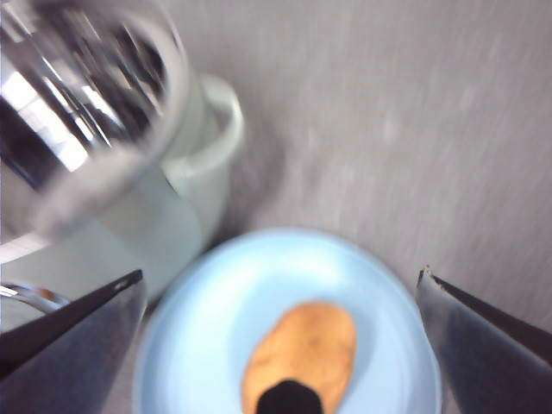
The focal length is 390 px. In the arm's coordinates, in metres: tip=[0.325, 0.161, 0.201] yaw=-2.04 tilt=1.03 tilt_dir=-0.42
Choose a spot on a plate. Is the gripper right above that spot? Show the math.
Plate: pixel (227, 302)
Where the gripper would land: (294, 372)
Gap right in the picture ~ -0.054 m
Gap up in the picture ~ 0.065 m
Picture right, in the arm's axes = (cos(yaw), sin(yaw)) = (cos(-2.04), sin(-2.04)) = (-0.452, -0.892)
Picture up, in the arm's axes = (-sin(yaw), cos(yaw)) = (0.892, -0.452)
Move = gap right * picture right + gap up * picture up = -0.054 * (-0.452, -0.892) + 0.065 * (0.892, -0.452) = (0.082, 0.019) m
New position = tip + move = (0.325, 0.161) + (0.082, 0.019) = (0.407, 0.180) m
Distance to move = sqrt(0.082**2 + 0.019**2) = 0.084 m
Lined up (within 0.02 m)? 0.084 >= 0.02, so no
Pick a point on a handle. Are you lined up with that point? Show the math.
Handle: pixel (185, 170)
Where the gripper would land: (294, 372)
Gap right in the picture ~ -0.063 m
Gap up in the picture ~ 0.100 m
Picture right, in the arm's axes = (cos(yaw), sin(yaw)) = (cos(-2.04), sin(-2.04)) = (-0.452, -0.892)
Picture up, in the arm's axes = (-sin(yaw), cos(yaw)) = (0.892, -0.452)
Move = gap right * picture right + gap up * picture up = -0.063 * (-0.452, -0.892) + 0.100 * (0.892, -0.452) = (0.118, 0.011) m
New position = tip + move = (0.325, 0.161) + (0.118, 0.011) = (0.443, 0.172) m
Distance to move = sqrt(0.118**2 + 0.011**2) = 0.119 m
Lined up (within 0.02 m)? 0.119 >= 0.02, so no
